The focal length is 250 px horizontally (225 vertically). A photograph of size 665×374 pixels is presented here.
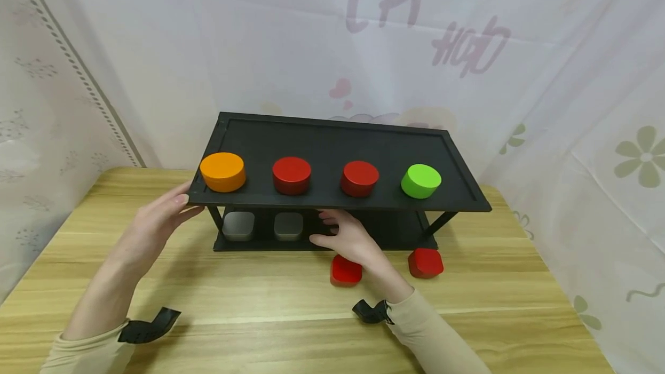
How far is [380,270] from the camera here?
36.7 centimetres

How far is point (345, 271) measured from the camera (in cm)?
43.8

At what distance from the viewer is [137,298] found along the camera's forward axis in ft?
1.332

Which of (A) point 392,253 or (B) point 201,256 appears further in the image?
(A) point 392,253

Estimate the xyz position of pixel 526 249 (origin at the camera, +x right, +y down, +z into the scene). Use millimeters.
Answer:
(466, 168, 588)

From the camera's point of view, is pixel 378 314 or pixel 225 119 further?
pixel 225 119

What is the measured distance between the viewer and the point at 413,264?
49.4 cm

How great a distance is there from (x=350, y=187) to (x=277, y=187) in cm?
10.9

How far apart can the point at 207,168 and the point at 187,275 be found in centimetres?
24.5

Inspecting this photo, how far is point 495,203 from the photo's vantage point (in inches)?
27.08

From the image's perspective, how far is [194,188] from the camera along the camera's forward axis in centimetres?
34.4

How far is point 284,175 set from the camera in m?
0.341

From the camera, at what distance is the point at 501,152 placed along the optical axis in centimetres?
61.7

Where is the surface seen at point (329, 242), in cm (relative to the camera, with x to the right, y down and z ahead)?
(-0.4, 10.1, 41.1)

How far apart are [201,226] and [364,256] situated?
338 mm

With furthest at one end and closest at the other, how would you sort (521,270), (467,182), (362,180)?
(521,270) → (467,182) → (362,180)

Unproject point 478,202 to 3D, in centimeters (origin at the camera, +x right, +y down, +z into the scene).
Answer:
(24.8, 2.9, 41.8)

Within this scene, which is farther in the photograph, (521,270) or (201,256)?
(521,270)

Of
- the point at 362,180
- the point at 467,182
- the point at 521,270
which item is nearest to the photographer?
the point at 362,180

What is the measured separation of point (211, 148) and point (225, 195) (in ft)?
0.328

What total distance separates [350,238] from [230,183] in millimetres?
198

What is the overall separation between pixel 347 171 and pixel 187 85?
32.4 cm

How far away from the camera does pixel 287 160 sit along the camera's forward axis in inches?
13.93
